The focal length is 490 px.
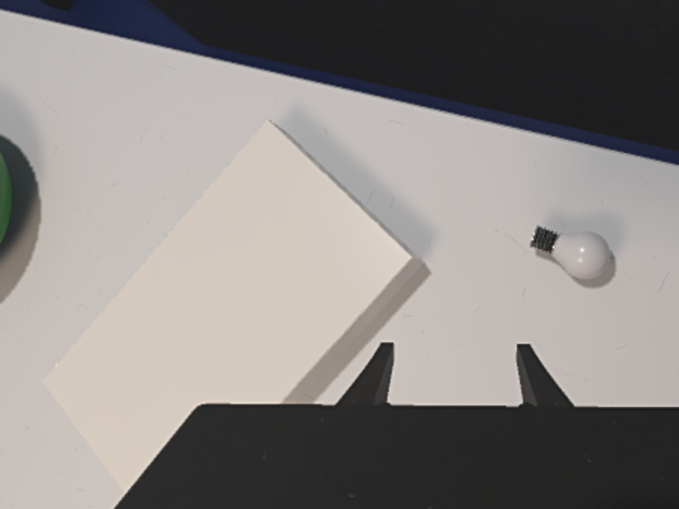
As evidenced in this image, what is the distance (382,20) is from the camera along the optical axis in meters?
0.940

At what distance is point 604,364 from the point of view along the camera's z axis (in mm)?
245

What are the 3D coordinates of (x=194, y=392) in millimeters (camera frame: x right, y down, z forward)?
(-82, 85, 323)

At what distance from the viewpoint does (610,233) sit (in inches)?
10.01

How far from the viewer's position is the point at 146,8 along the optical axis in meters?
1.607

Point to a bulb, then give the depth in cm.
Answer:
(574, 251), 23.9 cm

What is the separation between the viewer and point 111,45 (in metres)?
0.430

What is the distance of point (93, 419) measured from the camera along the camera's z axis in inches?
13.82

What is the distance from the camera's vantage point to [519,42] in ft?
2.659

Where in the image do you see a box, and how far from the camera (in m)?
(232, 305), 0.321 m

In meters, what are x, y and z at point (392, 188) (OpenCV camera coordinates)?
(0.037, -0.041, 0.315)

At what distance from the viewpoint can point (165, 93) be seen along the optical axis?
1.317 feet
